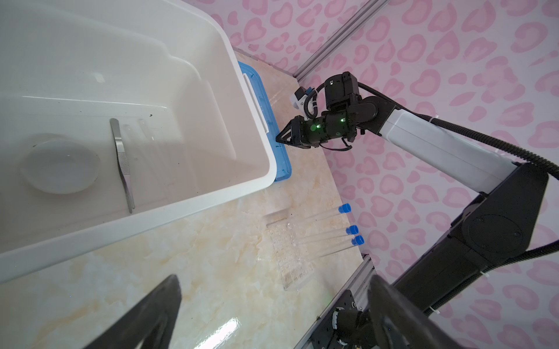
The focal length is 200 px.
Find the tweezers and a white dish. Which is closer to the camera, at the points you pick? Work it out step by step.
Tweezers: pixel (122, 163), depth ≈ 28.6 cm
White dish: pixel (60, 163), depth ≈ 23.1 cm
Depths: 23.1 < 28.6
Closer to the camera: white dish
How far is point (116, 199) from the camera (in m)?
0.270
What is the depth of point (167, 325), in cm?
8.4
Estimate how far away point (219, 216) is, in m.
0.368
